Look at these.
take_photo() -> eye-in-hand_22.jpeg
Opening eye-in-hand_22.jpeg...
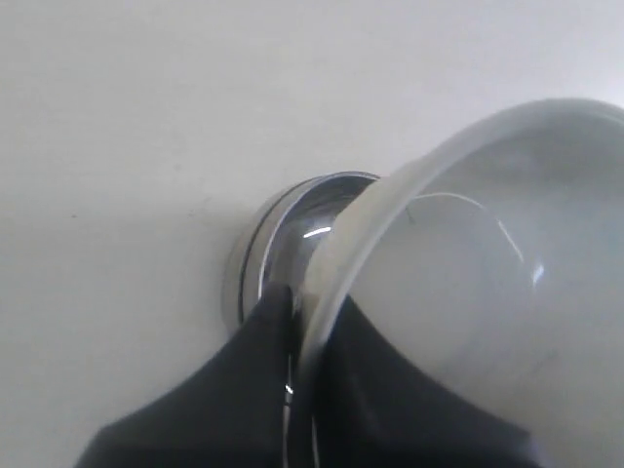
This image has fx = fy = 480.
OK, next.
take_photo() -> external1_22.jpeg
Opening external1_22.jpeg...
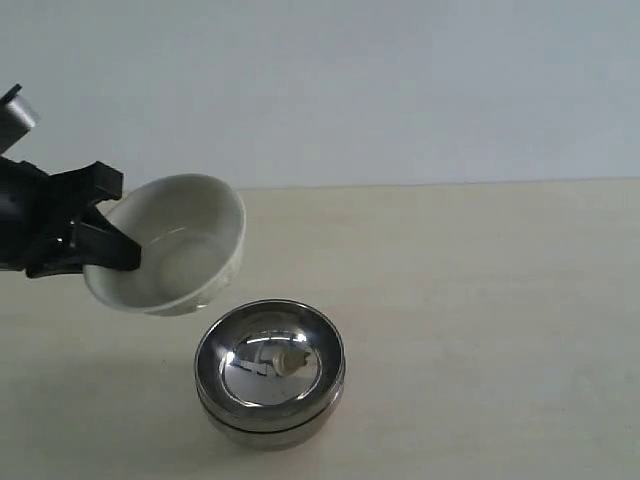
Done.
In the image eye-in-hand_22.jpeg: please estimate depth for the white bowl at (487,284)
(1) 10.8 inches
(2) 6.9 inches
2
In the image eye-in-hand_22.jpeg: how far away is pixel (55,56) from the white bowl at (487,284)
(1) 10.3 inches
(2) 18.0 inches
1
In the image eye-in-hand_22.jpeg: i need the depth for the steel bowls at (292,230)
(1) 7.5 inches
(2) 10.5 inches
2
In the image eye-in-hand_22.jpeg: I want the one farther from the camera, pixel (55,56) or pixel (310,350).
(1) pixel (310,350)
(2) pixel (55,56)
2
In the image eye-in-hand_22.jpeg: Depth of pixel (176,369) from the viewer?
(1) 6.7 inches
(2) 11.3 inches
2
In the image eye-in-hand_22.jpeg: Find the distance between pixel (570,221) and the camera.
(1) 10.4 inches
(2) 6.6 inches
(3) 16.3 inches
2
